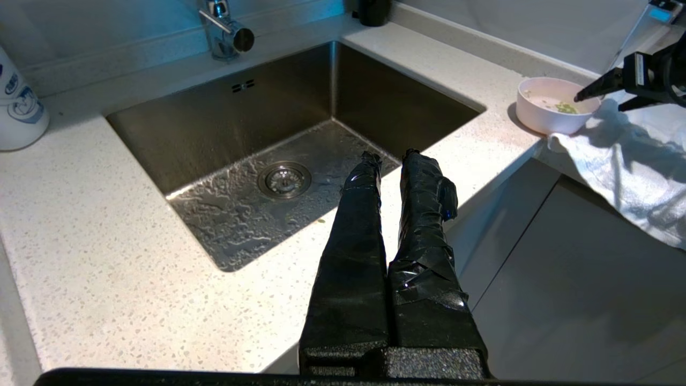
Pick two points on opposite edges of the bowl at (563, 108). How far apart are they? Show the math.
Real span ≈ 11.6 cm
Opposite edges: (517, 102), (593, 112)
Span in the image = √((593 − 517)² + (112 − 102)²) = 77 px
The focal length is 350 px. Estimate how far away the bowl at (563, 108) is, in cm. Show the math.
Depth = focal length × real span / span in the image = 350 × 11.6 / 77 = 52.7 cm
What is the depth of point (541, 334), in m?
0.768
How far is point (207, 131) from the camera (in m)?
0.685
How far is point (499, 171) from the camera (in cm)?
47.5
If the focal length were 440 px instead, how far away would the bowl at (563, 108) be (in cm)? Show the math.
Depth = focal length × real span / span in the image = 440 × 11.6 / 77 = 66.3 cm
